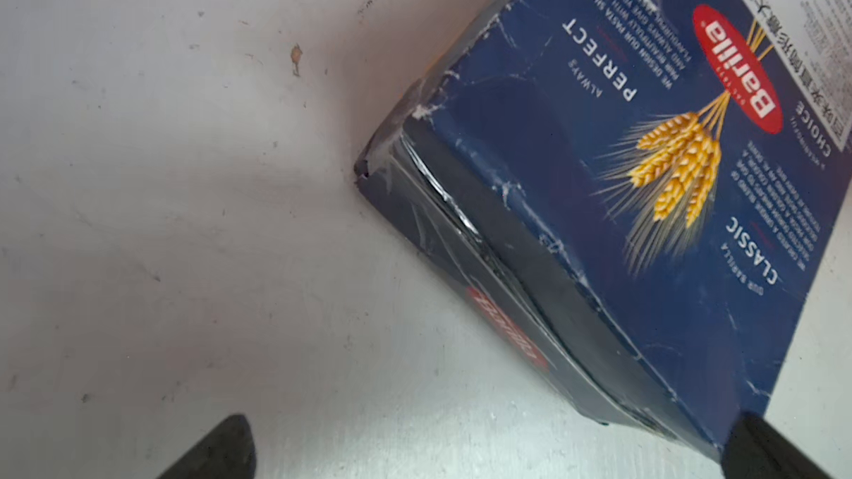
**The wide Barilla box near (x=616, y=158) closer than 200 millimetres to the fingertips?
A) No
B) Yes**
B

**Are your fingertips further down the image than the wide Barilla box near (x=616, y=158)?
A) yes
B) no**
A

